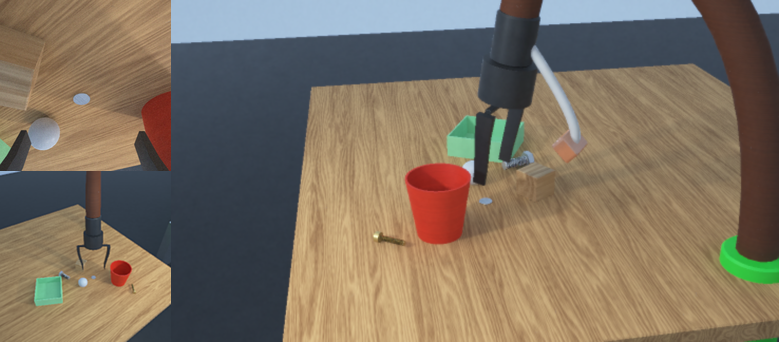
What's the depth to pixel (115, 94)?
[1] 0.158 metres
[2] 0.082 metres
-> [1]
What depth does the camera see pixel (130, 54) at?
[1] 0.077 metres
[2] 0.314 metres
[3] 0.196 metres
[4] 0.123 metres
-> [4]
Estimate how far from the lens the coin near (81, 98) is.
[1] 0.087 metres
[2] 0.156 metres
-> [2]
